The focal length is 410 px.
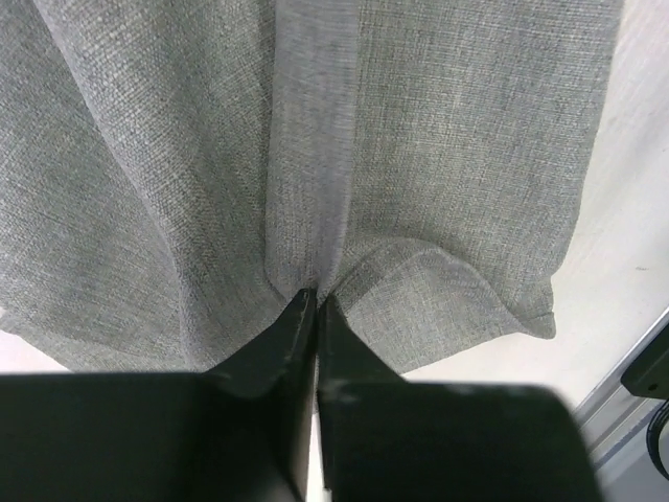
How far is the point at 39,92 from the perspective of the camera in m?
0.125

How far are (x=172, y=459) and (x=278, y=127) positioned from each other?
12.1 cm

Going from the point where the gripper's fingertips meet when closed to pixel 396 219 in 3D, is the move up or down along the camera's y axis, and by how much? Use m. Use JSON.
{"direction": "up", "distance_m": 0.032}

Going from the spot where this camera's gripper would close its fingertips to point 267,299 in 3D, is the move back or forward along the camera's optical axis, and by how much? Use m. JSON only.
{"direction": "forward", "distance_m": 0.023}

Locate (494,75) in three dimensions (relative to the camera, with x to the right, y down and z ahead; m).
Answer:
(0.055, -0.061, 0.139)

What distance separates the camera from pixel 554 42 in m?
0.132

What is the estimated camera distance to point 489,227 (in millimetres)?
168

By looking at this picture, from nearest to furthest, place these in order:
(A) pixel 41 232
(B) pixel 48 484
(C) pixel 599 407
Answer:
1. (B) pixel 48 484
2. (A) pixel 41 232
3. (C) pixel 599 407

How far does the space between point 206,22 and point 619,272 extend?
8.38 inches

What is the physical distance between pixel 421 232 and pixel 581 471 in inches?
5.64

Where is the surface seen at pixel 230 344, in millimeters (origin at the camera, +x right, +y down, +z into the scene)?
(-42, 36, 168)

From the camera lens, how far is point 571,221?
16.6 centimetres

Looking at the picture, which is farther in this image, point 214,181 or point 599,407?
point 599,407

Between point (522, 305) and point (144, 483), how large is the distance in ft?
0.622

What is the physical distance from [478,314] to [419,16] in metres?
0.127

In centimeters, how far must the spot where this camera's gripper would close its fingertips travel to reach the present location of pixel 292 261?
1.8

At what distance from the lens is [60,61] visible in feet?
0.403

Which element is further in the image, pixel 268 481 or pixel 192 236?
pixel 192 236

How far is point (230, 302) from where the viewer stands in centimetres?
15.9

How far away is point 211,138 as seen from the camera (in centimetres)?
13.3

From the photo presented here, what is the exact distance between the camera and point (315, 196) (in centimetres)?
14.2

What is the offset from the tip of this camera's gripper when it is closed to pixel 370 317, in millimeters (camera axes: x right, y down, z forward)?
(23, 11, 40)

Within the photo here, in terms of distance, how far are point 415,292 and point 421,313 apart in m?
0.014

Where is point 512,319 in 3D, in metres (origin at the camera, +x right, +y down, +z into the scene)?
(0.084, 0.030, 0.190)

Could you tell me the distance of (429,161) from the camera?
0.506 ft

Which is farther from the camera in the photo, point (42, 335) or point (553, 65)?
point (42, 335)

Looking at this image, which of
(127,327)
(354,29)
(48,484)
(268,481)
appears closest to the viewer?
(48,484)
